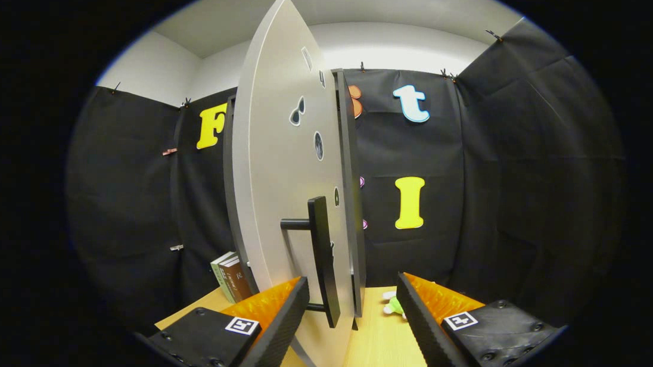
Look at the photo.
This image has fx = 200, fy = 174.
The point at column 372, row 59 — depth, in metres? 0.898 metres
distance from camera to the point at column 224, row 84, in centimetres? 99.6 centimetres
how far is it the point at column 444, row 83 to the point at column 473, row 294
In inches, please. 55.0 inches
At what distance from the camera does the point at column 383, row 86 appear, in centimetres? 88.2 centimetres
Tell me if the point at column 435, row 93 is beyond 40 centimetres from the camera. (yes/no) yes
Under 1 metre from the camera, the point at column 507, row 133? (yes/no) yes
